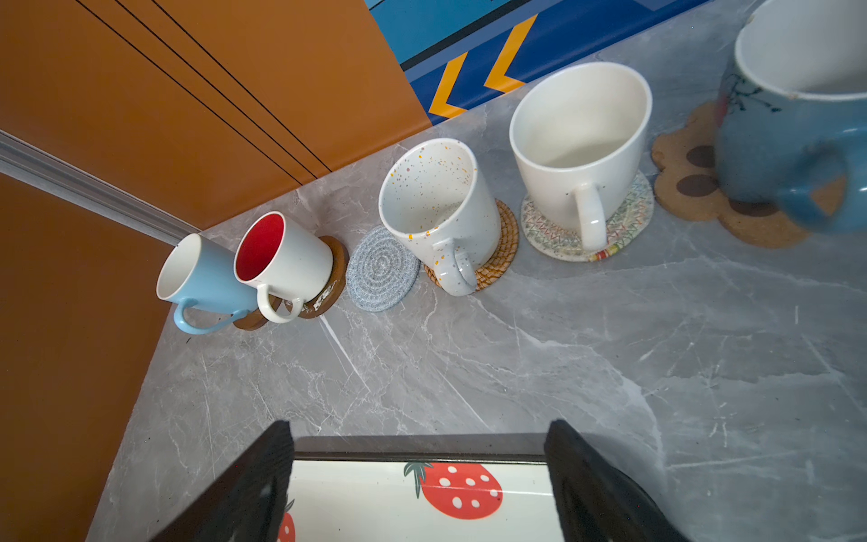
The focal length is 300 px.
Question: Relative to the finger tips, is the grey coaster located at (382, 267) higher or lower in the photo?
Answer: higher

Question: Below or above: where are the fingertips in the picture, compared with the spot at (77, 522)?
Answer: above

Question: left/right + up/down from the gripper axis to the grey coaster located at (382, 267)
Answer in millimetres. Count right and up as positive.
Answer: (-45, -82)

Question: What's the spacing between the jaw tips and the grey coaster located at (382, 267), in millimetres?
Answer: 278

